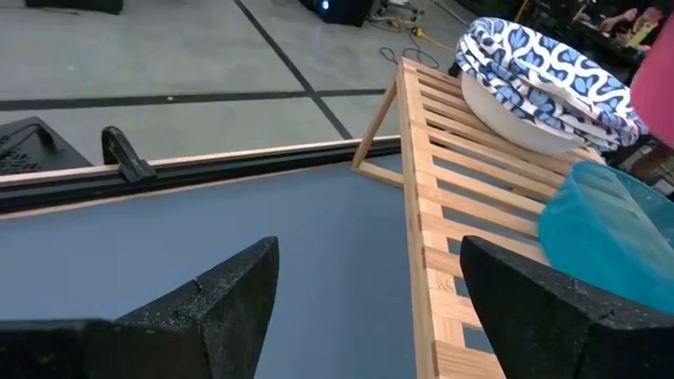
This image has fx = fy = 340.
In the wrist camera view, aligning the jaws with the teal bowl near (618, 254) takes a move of 0.146 meters to the right and 0.042 meters down.
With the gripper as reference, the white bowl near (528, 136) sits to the right.
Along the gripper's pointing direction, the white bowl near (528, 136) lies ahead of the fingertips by 0.215 meters.
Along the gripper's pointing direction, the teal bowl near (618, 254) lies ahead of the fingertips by 0.070 meters.
